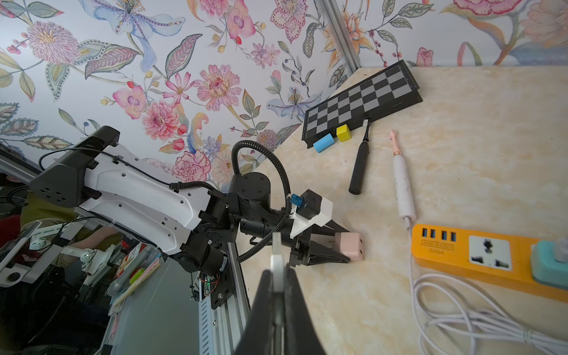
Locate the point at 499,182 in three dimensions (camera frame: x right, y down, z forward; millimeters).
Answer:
(330, 17, 295)

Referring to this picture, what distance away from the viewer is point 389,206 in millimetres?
372

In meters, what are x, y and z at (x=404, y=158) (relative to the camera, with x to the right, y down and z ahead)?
(0.265, -0.024, 0.412)

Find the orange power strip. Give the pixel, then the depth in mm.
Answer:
(479, 248), 244 mm

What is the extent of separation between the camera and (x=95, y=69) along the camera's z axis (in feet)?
1.810

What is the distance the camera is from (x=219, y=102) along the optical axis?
0.700 metres

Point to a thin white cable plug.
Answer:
(277, 255)

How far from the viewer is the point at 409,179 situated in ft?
1.244

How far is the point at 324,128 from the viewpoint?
1.926 ft

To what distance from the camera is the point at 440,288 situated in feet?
0.860

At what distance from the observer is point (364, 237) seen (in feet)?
1.203

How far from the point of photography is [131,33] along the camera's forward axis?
55.1 centimetres

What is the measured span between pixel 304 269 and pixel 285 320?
36.1cm

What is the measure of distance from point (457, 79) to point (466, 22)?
4.27 inches

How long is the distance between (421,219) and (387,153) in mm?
164

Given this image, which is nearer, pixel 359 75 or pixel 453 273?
pixel 453 273

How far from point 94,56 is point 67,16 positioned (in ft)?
0.290

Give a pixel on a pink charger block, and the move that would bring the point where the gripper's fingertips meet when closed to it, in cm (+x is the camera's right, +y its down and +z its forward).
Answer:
(350,248), offset (12.6, 7.4, 24.7)

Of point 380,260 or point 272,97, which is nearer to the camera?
point 380,260

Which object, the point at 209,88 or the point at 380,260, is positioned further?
the point at 209,88
